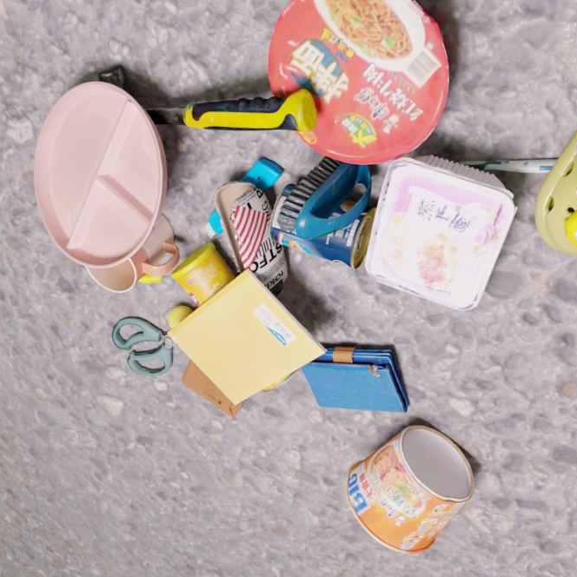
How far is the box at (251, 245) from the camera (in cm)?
101.4
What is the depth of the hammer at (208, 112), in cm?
92.3
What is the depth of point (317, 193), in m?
0.85
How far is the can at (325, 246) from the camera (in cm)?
94.6
